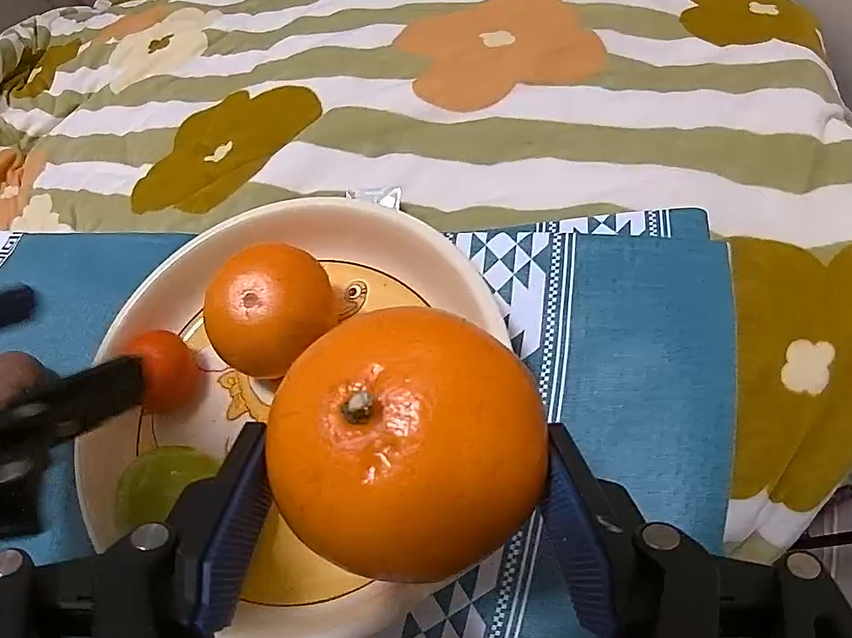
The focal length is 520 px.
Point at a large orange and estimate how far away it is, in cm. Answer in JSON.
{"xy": [407, 426], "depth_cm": 8.7}
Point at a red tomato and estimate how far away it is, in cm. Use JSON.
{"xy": [172, 373], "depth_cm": 21.8}
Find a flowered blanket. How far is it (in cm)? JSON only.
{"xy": [534, 67], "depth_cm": 58.9}
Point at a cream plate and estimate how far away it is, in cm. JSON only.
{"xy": [299, 605], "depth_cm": 17.2}
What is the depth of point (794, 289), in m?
0.352
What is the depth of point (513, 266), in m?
0.233
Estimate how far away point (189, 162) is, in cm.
67.5
